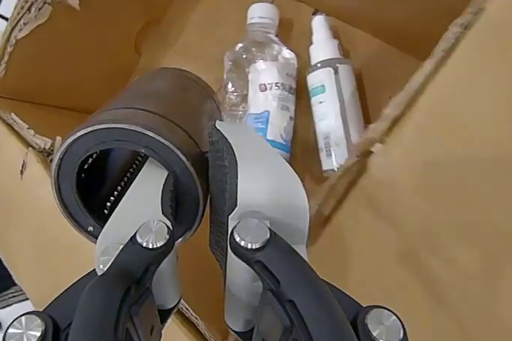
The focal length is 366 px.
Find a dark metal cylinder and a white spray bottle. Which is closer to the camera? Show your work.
Dark metal cylinder: at (146, 125), depth ≈ 11.5 cm
White spray bottle: at (329, 106), depth ≈ 29.2 cm
Compare the depths: 11.5 < 29.2
Closer to the camera: dark metal cylinder
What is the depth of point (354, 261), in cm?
17.3
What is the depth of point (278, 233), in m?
0.094
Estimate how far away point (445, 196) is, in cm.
15.5
